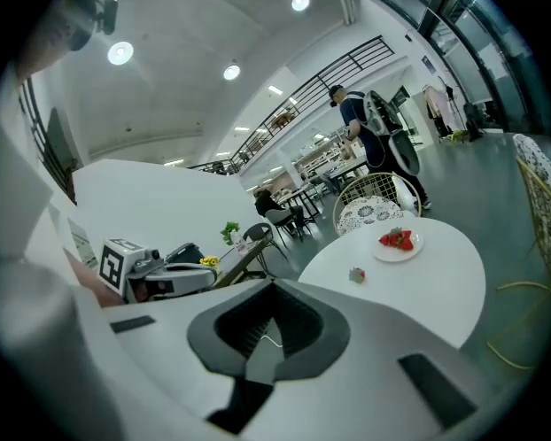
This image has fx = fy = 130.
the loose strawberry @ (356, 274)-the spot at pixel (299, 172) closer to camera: loose strawberry @ (356, 274)
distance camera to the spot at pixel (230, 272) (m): 0.99
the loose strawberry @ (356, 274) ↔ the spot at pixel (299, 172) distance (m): 4.94
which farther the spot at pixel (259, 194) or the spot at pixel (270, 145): spot at pixel (270, 145)
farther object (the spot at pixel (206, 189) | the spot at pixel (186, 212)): spot at pixel (206, 189)
